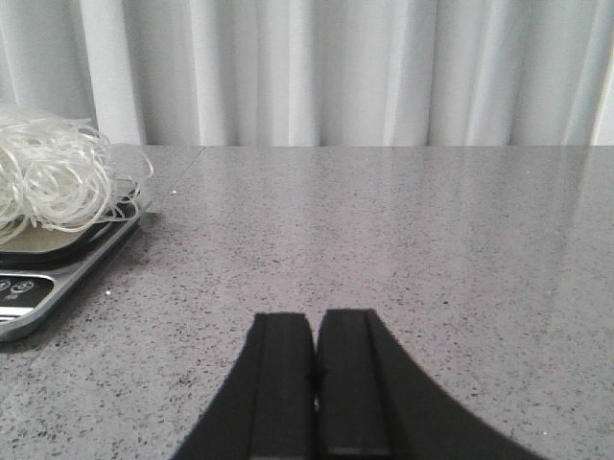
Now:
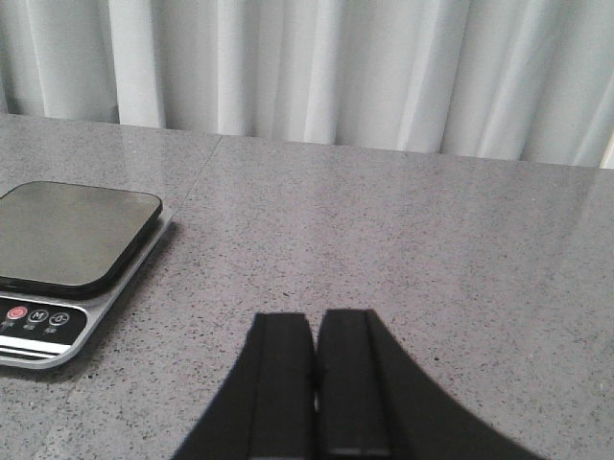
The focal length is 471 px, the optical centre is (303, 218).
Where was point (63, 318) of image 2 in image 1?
[27, 286]
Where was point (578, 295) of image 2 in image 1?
[589, 243]
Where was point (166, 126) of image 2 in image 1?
[147, 141]
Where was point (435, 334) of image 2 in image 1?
[441, 284]
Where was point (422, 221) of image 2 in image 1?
[416, 196]
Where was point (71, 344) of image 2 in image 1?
[34, 307]
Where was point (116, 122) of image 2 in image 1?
hidden
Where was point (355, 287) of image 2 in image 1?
[350, 251]
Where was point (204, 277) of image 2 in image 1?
[187, 253]
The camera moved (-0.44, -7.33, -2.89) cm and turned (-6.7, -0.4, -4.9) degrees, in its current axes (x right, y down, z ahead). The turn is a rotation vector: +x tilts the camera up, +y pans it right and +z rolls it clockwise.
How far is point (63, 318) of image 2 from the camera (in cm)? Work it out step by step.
Match in image 1: (27, 286)
Lens distortion: small
Corrected for the turn = (27, 286) rotated by (6.7, 0.4, 4.9) degrees = (31, 207)
Disparity in y = 207 - 318 = -111 px
Pixels from centre = 207 - 218 = -11 px
Depth = (focal length * move down - pixels from centre * move ahead) / disparity = (471 * (-7.33) - (-11) * (-2.89)) / (-111) = (-3452.43 - 31.79) / (-111) = -3484.22 / (-111) = 31.4 cm
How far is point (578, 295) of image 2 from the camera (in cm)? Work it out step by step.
Match in image 1: (589, 243)
Lens distortion: small
Corrected for the turn = (589, 243) rotated by (6.7, 0.4, 4.9) degrees = (592, 212)
Disparity in y = 212 - 295 = -83 px
Pixels from centre = 212 - 218 = -6 px
Depth = (focal length * move down - pixels from centre * move ahead) / disparity = (471 * (-7.33) - (-6) * (-2.89)) / (-83) = (-3452.43 - 17.34) / (-83) = -3469.77 / (-83) = 41.8 cm
